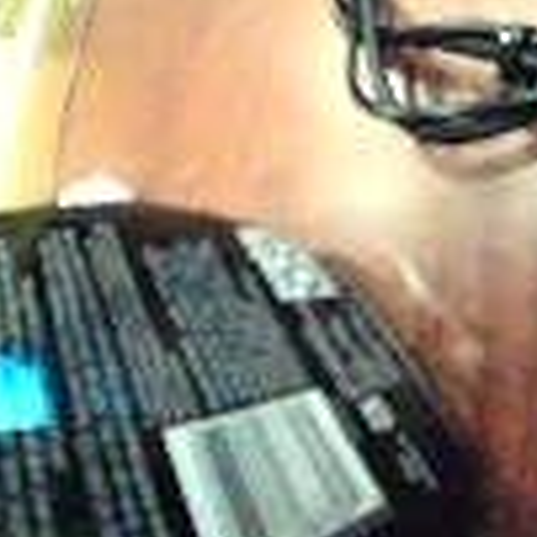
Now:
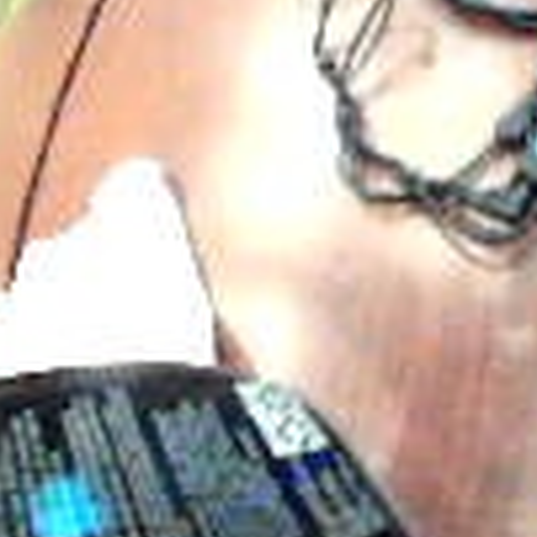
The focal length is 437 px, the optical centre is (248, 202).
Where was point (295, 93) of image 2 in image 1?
[295, 20]
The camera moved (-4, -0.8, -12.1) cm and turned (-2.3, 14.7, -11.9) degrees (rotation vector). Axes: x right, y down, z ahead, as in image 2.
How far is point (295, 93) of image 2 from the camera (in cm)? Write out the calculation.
Match in image 1: (295, 20)
Lens distortion: too large to triangulate
Depth ≈ 29.3 cm
